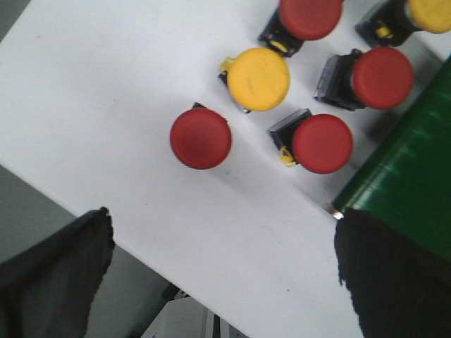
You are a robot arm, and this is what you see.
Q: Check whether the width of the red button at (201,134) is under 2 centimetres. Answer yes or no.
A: no
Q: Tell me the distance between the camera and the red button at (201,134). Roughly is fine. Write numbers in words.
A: twenty-one centimetres
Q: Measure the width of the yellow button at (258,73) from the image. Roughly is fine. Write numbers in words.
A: four centimetres
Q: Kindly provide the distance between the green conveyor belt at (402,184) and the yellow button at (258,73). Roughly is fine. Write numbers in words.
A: twelve centimetres
